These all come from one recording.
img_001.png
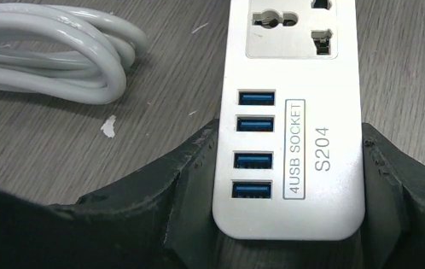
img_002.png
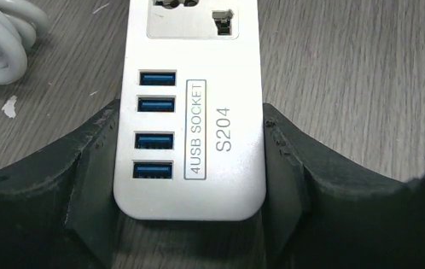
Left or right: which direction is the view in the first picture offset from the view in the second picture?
Left
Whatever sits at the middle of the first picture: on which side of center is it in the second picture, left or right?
Left
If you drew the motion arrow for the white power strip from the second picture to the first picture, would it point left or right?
Right
